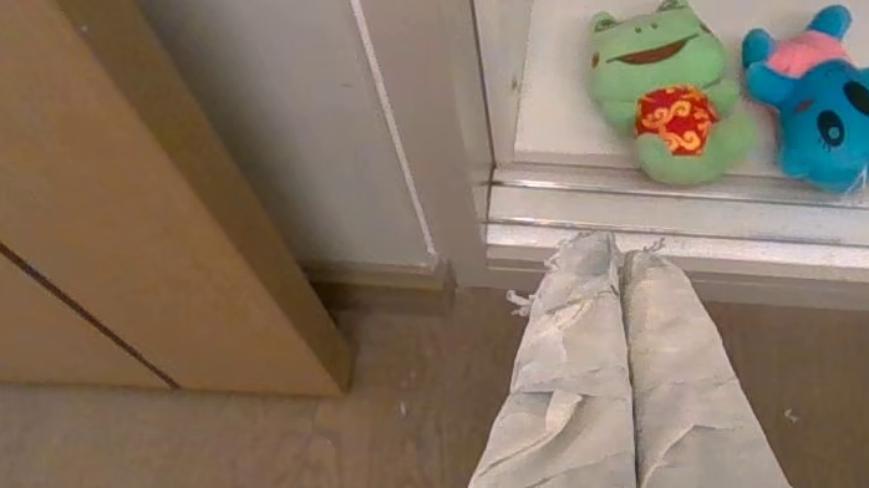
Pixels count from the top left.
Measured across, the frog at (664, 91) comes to five inches.
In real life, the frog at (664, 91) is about seven inches long.
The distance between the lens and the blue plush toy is twenty-seven inches.
